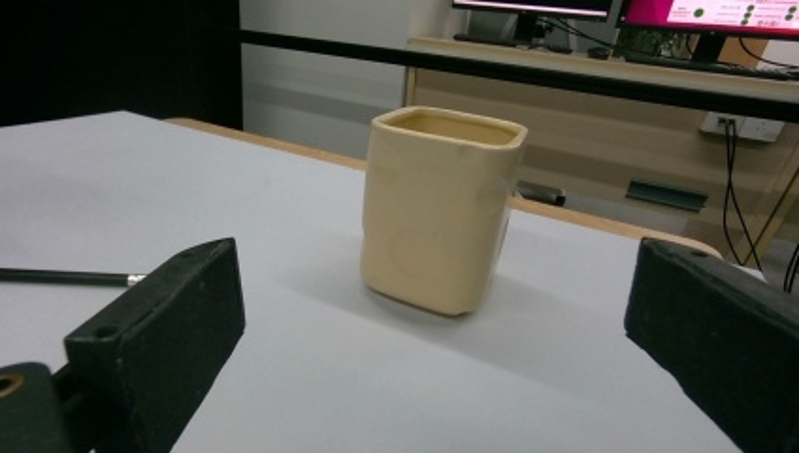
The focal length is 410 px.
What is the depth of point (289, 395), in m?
0.187
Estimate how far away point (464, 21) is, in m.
1.930
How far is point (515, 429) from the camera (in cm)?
18.2
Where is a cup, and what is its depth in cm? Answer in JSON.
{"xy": [438, 208], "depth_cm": 21.6}
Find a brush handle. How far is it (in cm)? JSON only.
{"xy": [65, 278], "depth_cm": 24.1}
